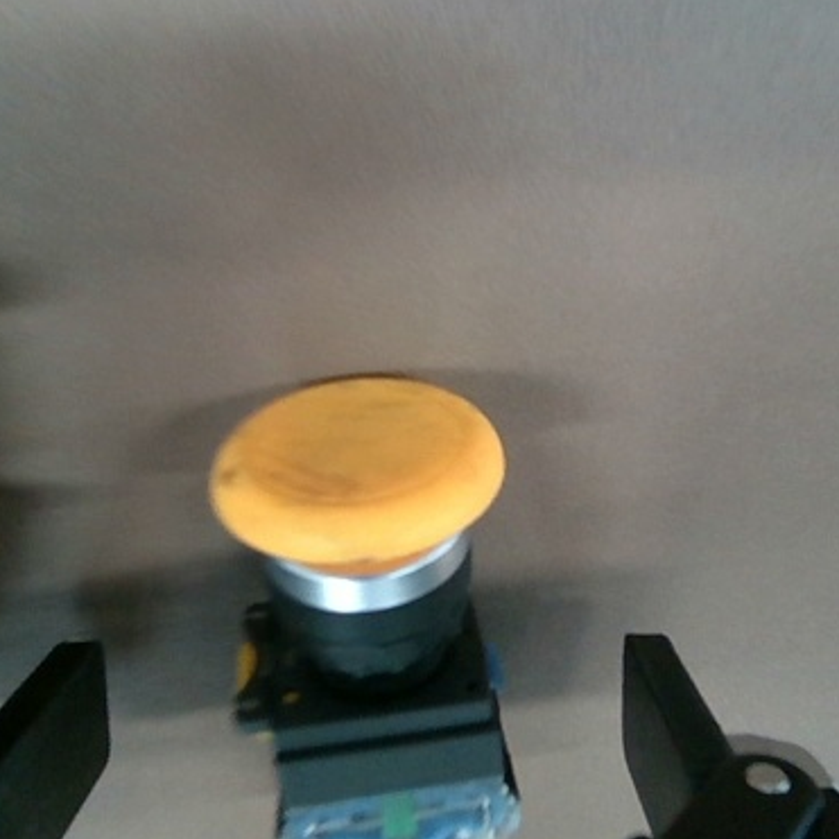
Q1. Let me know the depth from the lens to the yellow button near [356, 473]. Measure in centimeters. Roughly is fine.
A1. 11

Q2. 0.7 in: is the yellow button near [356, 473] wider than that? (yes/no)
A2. yes

